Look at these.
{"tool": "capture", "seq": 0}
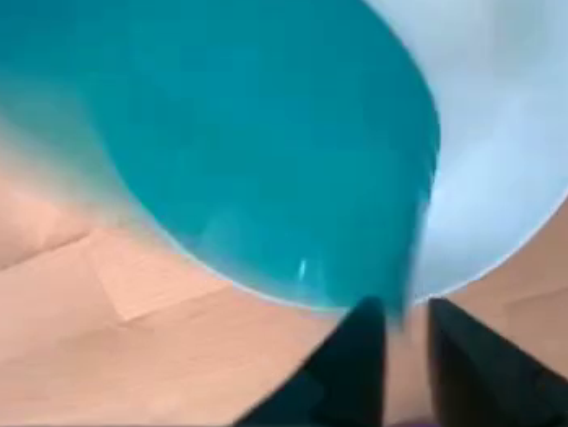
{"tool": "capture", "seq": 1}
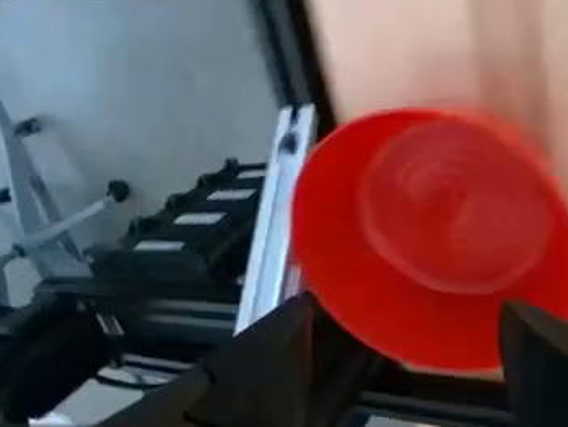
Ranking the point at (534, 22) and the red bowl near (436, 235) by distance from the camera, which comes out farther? the red bowl near (436, 235)
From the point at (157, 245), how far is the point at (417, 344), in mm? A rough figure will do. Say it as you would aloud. one hundred ninety-three millimetres
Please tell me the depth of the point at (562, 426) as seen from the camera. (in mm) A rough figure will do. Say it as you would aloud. seventy-four millimetres
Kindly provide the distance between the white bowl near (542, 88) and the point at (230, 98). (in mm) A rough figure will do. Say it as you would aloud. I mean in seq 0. one hundred nineteen millimetres
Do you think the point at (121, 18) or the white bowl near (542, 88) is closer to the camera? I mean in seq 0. the white bowl near (542, 88)
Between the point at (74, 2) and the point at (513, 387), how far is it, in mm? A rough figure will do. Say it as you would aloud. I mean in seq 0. two hundred twenty-five millimetres
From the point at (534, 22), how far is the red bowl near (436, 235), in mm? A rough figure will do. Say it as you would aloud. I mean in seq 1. one hundred one millimetres
